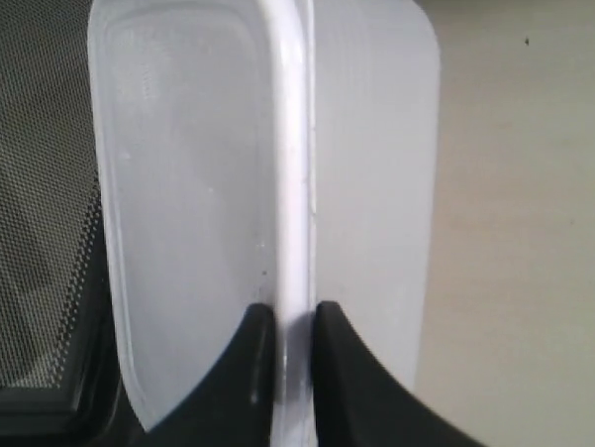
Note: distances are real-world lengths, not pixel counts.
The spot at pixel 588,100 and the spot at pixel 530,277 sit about 94 millimetres from each other.
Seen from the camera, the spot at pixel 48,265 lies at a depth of 267 millimetres.
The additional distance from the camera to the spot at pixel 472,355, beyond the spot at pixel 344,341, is 142 millimetres.
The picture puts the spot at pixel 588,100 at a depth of 247 millimetres.
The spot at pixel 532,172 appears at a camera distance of 251 millimetres.
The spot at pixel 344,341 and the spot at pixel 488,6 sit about 272 millimetres from each other.
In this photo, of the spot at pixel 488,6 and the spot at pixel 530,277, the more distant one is the spot at pixel 488,6.
